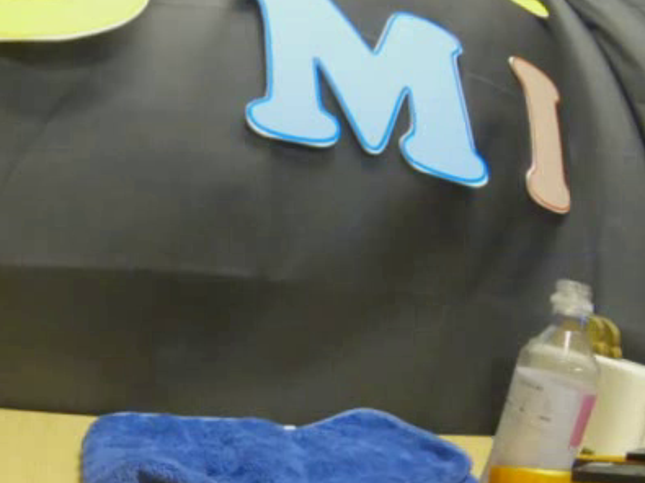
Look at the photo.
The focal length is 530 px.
Prompt: How much more remote from the camera is the point at x=193, y=227 than the point at x=152, y=439? Report lengths in centimeters. Answer in a sentence.
Response: The difference in camera distance, the point at x=193, y=227 minus the point at x=152, y=439, is 18.8 cm.

Prompt: Is the point at x=333, y=61 in excess of 100 cm from the lens? (Y/N)
Response: N

Prompt: Quick one: depth of the point at x=20, y=261? Report lengths in centimeters. Answer in a sentence.
Response: From where the picture was taken, the point at x=20, y=261 is about 48.4 cm away.

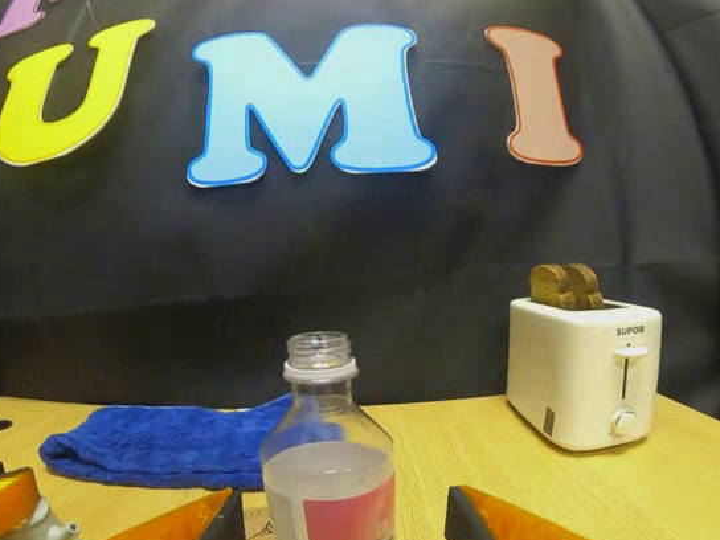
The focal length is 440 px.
Prompt: How much more remote from the camera is the point at x=260, y=344 than the point at x=583, y=449? Report lengths in centimeters. Answer in a sentence.
Response: The difference in camera distance, the point at x=260, y=344 minus the point at x=583, y=449, is 21.9 cm.

Prompt: Is the point at x=483, y=286 in excess of 34 cm from the lens? (Y/N)
Response: Y

Prompt: Quick one: depth of the point at x=581, y=528? Report lengths in centimeters. Answer in a sentence.
Response: From where the picture was taken, the point at x=581, y=528 is about 22.0 cm away.

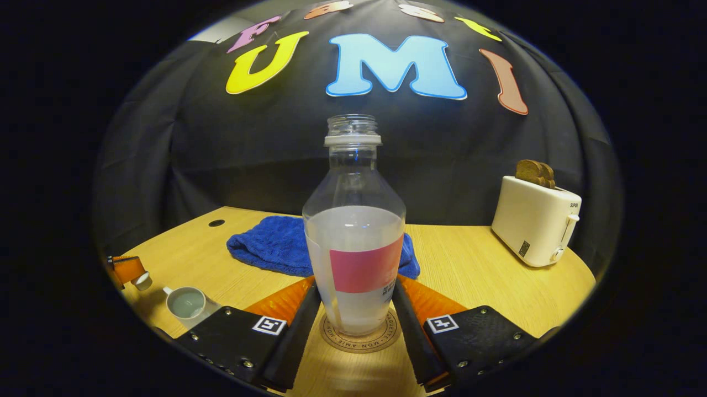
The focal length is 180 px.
Prompt: How much more remote from the camera is the point at x=260, y=97 than the blue towel at x=270, y=245? Report lengths in centimeters. Answer in a sentence.
Response: The difference in camera distance, the point at x=260, y=97 minus the blue towel at x=270, y=245, is 10.0 cm.

Prompt: Is the point at x=339, y=121 in excess of 5 cm from the lens? (Y/N)
Response: Y

Prompt: Quick one: depth of the counter at x=475, y=276? Report lengths in centimeters. Answer in a sentence.
Response: From where the picture was taken, the counter at x=475, y=276 is about 20.2 cm away.

